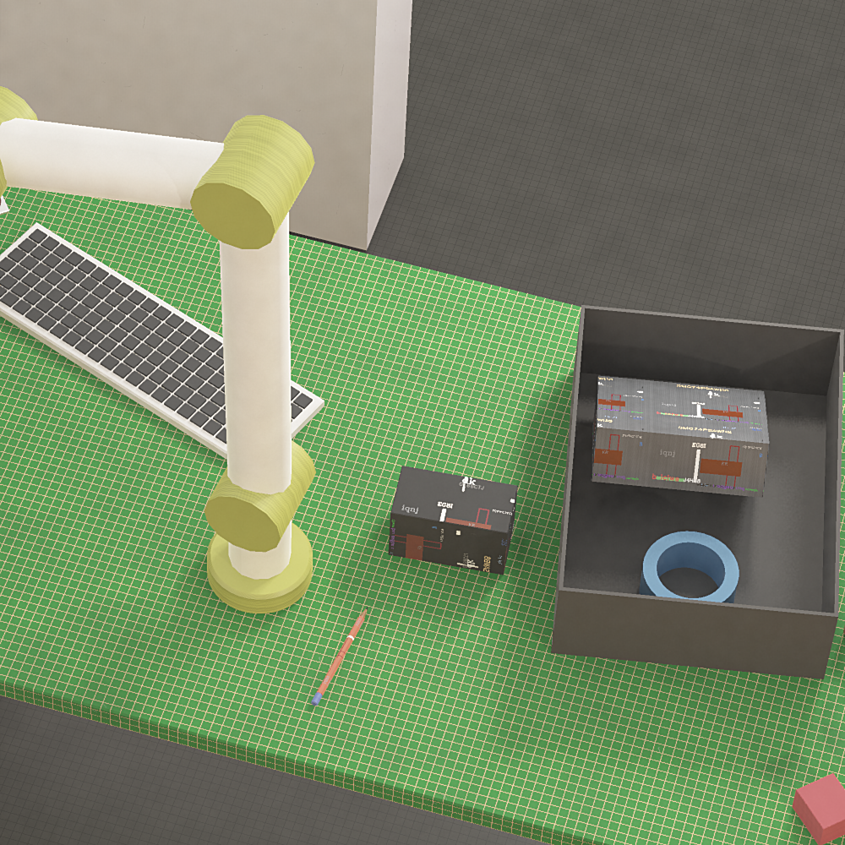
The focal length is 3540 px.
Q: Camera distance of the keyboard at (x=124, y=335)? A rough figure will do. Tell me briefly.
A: 411 cm or so.
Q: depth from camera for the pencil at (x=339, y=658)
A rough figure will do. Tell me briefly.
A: 386 cm, roughly.
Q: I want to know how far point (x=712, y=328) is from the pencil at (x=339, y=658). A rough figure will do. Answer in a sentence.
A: I'd say 59 cm.
